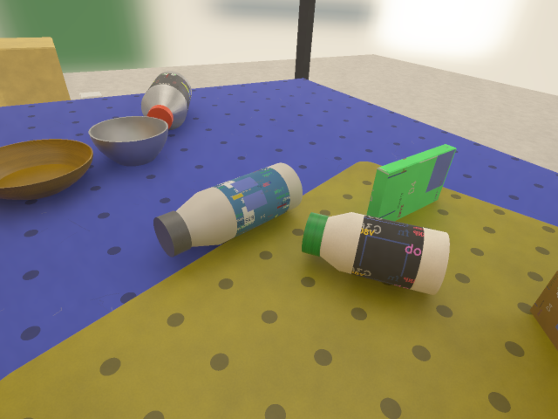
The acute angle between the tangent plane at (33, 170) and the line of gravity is 89 degrees.
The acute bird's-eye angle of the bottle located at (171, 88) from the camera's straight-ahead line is 10 degrees.
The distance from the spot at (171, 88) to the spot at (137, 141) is 5 inches.
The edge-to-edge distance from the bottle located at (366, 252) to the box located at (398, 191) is 1 inch.
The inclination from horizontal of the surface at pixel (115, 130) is 69 degrees.
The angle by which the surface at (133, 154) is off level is 63 degrees.
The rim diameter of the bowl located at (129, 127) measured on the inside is 3 inches.
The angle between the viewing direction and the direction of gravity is 56 degrees.
